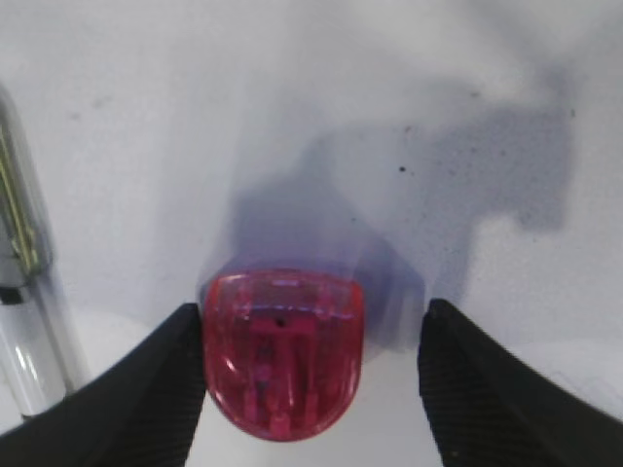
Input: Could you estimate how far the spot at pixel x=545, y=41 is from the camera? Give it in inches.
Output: Roughly 4.0 inches
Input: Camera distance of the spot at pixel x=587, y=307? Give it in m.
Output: Roughly 0.122 meters
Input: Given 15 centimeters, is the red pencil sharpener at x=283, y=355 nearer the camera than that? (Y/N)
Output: Y
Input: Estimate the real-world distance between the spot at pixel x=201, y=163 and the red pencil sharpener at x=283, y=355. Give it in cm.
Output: Roughly 4.8 centimeters
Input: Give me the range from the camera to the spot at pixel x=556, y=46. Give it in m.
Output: Roughly 0.101 meters
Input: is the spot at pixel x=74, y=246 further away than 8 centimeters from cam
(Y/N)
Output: Y
